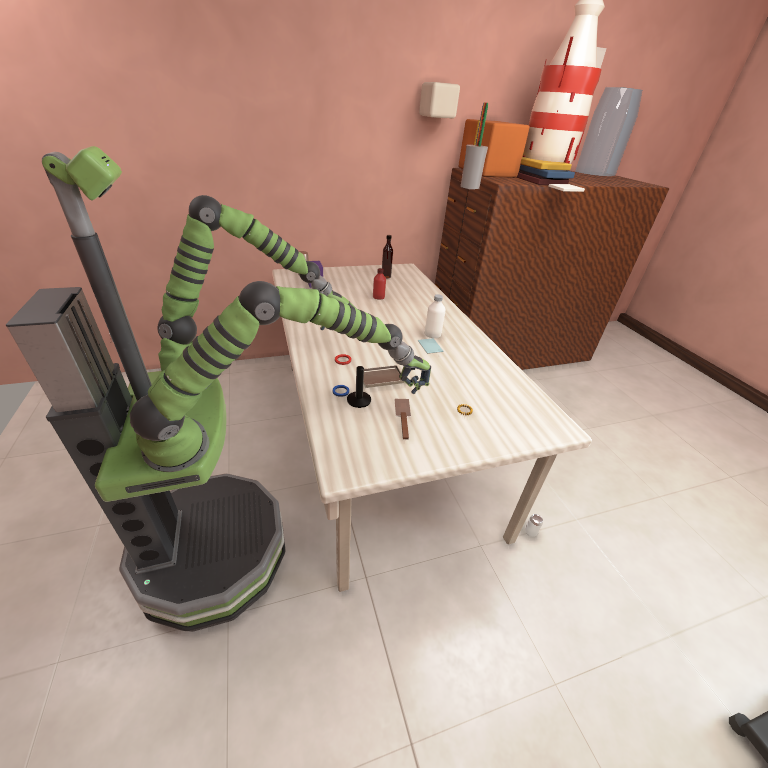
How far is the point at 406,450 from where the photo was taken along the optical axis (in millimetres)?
1364

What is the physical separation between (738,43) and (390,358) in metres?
3.652

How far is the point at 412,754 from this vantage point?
1.312 metres

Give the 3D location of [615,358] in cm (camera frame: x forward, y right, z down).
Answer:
(355.8, 213.6, -23.5)

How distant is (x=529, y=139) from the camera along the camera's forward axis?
2.452 m

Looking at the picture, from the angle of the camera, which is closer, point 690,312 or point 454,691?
point 454,691

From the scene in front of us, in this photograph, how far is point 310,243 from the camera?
2.761m

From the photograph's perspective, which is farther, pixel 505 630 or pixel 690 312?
pixel 690 312

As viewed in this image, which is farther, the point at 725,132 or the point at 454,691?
the point at 725,132

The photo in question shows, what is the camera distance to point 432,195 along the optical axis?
9.253ft

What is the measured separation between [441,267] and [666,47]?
212.2 cm

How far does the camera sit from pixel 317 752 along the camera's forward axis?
130.0cm

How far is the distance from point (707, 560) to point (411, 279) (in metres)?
2.296

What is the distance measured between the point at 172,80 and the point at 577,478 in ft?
10.493

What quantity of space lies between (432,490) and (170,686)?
1417 millimetres

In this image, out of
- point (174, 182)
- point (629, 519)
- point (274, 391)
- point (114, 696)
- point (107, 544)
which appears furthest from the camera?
point (274, 391)

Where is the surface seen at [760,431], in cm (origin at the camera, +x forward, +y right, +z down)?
(283.9, 277.3, 35.0)

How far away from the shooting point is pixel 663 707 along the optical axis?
4.801ft

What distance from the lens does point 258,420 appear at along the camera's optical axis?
2.579 metres

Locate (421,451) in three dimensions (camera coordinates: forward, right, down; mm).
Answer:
(1365, 133, 239)

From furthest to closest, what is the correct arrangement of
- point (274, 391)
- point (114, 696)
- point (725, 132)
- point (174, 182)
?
point (725, 132) → point (274, 391) → point (174, 182) → point (114, 696)

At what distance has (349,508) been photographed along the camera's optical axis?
1373mm

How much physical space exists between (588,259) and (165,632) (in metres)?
3.283
